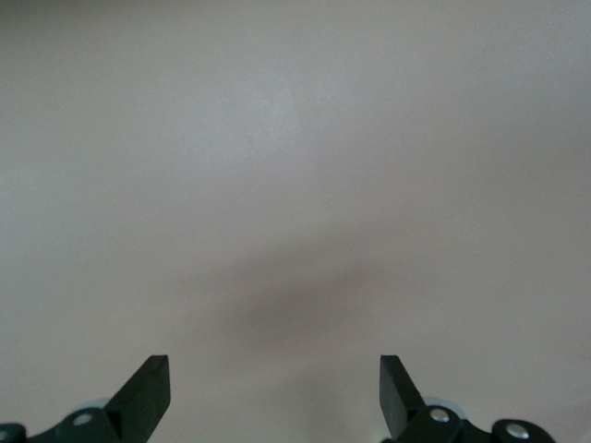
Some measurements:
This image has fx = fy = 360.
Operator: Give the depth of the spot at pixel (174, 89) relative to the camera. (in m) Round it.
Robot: Around 0.54 m.
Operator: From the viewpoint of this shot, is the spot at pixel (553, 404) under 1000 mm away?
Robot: Yep.
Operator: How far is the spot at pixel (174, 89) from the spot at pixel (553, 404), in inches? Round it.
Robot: Around 33 in.
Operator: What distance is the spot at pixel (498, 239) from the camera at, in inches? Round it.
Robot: Around 23 in.
